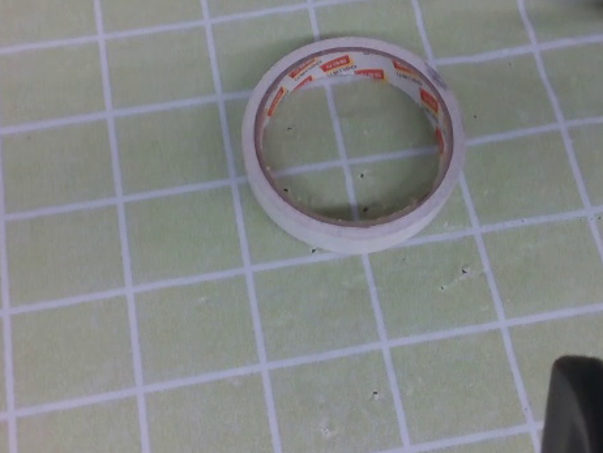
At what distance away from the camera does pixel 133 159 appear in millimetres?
375

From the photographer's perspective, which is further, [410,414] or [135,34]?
[135,34]

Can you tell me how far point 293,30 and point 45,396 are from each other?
0.213 meters

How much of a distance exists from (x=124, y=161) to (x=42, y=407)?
11.7 cm

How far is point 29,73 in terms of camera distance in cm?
39.3

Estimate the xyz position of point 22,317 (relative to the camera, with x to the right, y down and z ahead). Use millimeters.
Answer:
(-119, 39, 344)

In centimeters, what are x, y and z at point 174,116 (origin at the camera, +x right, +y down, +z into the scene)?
(-6.2, -5.3, 38.6)

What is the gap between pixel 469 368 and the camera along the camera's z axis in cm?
34.0

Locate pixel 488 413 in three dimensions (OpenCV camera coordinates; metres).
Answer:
(0.078, 0.078, 0.333)

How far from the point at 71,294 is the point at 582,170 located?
24.4cm

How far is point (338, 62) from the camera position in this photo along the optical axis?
0.386m

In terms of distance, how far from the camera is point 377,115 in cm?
38.8

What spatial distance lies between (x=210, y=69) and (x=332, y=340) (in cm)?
15.0

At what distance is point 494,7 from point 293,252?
175 mm

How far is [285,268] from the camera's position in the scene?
1.167ft

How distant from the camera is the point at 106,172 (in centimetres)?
37.2

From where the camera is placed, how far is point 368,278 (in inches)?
13.97

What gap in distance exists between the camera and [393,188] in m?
0.372

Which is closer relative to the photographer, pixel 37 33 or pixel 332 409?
pixel 332 409

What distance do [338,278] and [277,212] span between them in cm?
4.1
